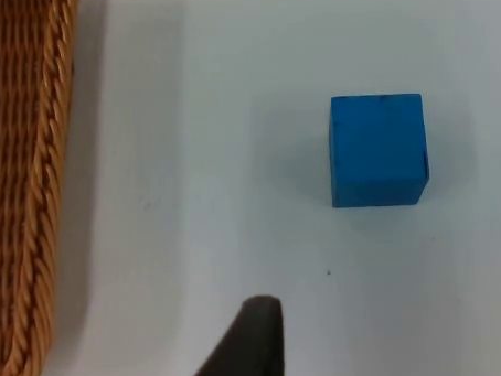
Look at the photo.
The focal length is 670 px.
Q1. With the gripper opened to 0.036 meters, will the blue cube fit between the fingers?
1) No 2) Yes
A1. 1)

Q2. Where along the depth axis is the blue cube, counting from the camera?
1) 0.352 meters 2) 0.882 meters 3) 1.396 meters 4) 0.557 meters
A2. 1)

